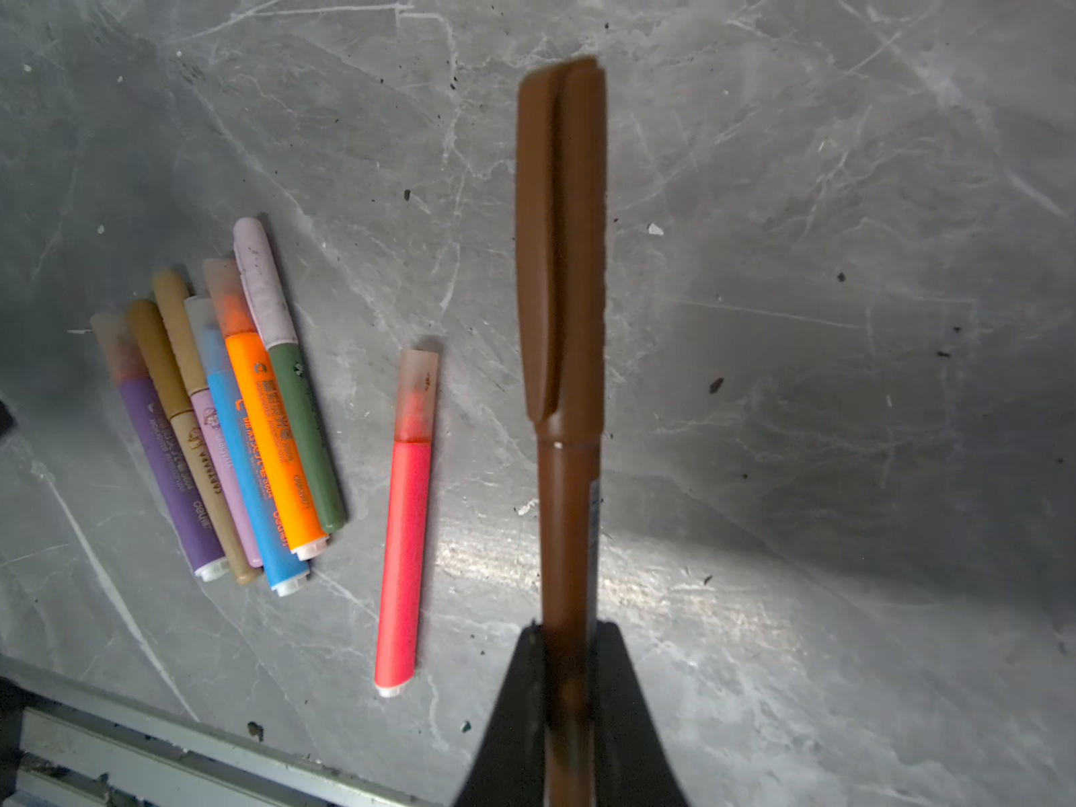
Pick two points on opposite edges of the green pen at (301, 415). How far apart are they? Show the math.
Physical span: about 13.7 cm
Edges: (242, 218), (336, 530)
Apparent span = sqrt((336 - 242)^2 + (530 - 218)^2) = 326 px
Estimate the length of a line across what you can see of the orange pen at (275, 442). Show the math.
Physical span: about 13.2 cm
Edges: (217, 259), (312, 556)
Apparent span = sqrt((312 - 217)^2 + (556 - 259)^2) = 312 px
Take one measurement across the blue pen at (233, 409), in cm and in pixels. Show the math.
Physical span: about 13.3 cm
Edges: (196, 296), (294, 592)
Apparent span = sqrt((294 - 196)^2 + (592 - 296)^2) = 312 px
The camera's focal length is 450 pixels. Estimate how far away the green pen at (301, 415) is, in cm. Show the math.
Depth = focal length * physical span / apparent span = 450 * 13.7 / 326 = 18.9 cm
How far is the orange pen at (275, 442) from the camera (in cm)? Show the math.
Depth = focal length * physical span / apparent span = 450 * 13.2 / 312 = 19.0 cm
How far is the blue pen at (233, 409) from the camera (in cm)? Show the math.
Depth = focal length * physical span / apparent span = 450 * 13.3 / 312 = 19.2 cm
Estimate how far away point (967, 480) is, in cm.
15.2
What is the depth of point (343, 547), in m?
0.204
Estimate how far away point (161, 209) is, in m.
0.230
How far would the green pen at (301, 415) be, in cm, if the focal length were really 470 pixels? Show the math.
Depth = focal length * physical span / apparent span = 470 * 13.7 / 326 = 19.8 cm
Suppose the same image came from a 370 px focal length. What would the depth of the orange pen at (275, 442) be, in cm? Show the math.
Depth = focal length * physical span / apparent span = 370 * 13.2 / 312 = 15.7 cm
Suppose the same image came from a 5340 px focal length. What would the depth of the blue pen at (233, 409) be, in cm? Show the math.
Depth = focal length * physical span / apparent span = 5340 * 13.3 / 312 = 227.6 cm
